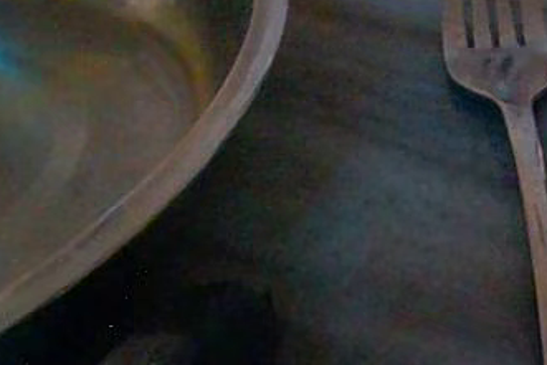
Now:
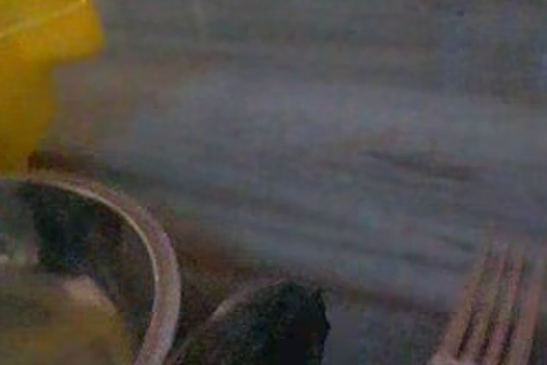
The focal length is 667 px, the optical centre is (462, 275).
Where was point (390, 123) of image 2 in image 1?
out of view
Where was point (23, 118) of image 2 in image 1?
out of view
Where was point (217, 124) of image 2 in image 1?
out of view
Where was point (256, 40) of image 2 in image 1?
out of view
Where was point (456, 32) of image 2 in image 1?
out of view
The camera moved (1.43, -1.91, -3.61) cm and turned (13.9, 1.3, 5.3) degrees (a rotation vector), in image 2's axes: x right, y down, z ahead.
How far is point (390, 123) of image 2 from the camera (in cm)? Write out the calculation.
Same point in image 1: out of view, so can't triangulate
Depth ≈ 25.1 cm
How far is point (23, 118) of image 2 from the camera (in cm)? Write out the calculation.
Same point in image 1: out of view, so can't triangulate
Depth ≈ 21.6 cm
